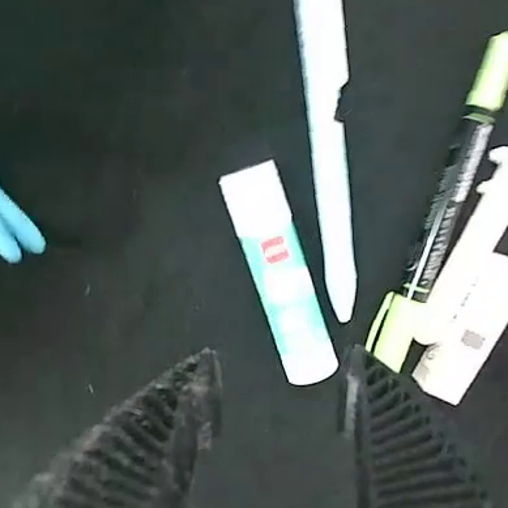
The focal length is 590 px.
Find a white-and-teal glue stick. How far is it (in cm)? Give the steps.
Position in the image: (281, 276)
Endpoints: (245, 169), (316, 381)
Span in pixels = sqrt((316 - 245)^2 + (381 - 169)^2) = 224 px
Real span: about 8.2 cm
Depth = focal length * real span / span in pixels = 590 * 8.2 / 224 = 21.6 cm
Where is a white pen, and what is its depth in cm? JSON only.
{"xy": [325, 128], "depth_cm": 21.4}
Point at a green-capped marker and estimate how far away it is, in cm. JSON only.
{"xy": [447, 208], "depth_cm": 23.0}
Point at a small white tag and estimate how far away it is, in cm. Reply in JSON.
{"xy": [478, 332], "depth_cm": 24.4}
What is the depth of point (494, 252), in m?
0.238
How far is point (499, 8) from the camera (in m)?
0.214
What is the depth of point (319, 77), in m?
0.210
